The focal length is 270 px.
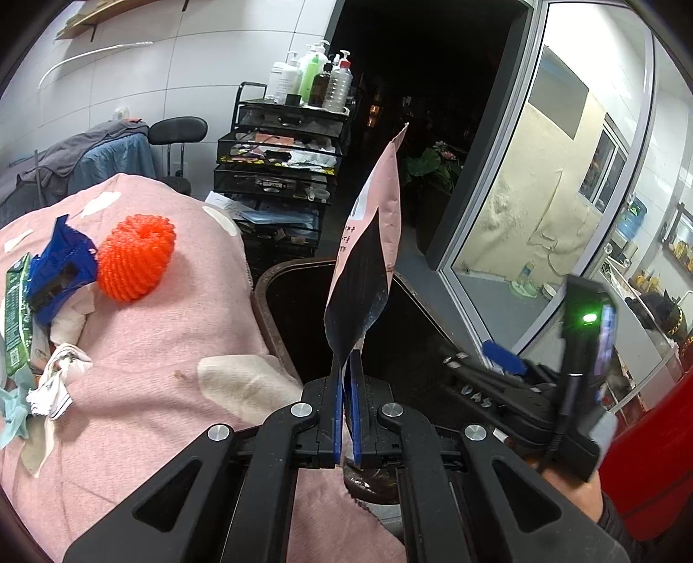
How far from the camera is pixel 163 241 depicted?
6.18 inches

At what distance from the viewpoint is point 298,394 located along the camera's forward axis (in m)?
0.153

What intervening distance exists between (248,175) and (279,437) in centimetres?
69.5

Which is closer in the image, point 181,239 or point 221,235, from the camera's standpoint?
point 181,239

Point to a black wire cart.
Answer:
(282, 173)

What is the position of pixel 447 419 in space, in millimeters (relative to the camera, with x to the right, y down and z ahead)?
(136, 175, 313)

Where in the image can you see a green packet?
(15, 320)

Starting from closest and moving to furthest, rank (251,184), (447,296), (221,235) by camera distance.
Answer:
1. (221,235)
2. (251,184)
3. (447,296)

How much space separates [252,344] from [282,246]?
1.917 feet

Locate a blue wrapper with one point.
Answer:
(60,269)

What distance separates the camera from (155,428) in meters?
0.098

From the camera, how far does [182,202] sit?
290 mm

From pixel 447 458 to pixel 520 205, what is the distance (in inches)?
72.57

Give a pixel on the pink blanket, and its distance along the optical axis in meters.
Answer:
(164,346), 0.138 meters

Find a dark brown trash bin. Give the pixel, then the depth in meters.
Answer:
(259, 285), 0.288 meters

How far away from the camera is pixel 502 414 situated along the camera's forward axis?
12.7cm

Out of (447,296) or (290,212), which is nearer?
(290,212)

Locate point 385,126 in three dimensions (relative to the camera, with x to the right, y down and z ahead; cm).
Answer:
(45.5, -198.8, 275.8)

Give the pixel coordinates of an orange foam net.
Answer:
(134,256)

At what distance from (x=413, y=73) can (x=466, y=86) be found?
620mm

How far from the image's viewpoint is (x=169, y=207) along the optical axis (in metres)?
0.263

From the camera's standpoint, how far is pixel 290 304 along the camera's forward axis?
14.33 inches

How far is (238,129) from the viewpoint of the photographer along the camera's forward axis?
63.6cm
